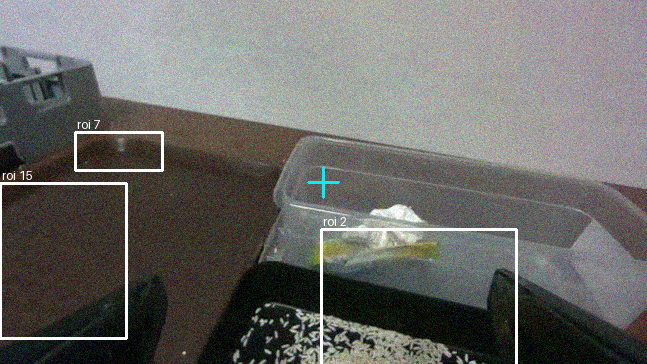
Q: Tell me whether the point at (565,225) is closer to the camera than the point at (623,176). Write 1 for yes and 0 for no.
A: 1
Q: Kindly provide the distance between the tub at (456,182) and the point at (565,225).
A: Somewhere around 12.5 centimeters.
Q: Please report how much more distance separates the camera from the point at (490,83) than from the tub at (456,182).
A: It's 16.6 centimeters farther away.
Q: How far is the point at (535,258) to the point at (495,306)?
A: Close to 21.7 centimeters.
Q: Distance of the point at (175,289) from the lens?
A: That's 28.4 centimeters.
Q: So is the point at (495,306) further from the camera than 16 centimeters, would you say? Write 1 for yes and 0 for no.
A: 0
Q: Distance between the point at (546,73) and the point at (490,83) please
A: About 7.7 centimeters apart.
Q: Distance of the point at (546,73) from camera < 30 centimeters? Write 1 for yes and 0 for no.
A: 0
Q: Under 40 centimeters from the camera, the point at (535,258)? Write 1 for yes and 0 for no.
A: 1
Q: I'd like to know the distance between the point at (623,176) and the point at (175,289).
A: Approximately 68.5 centimeters.
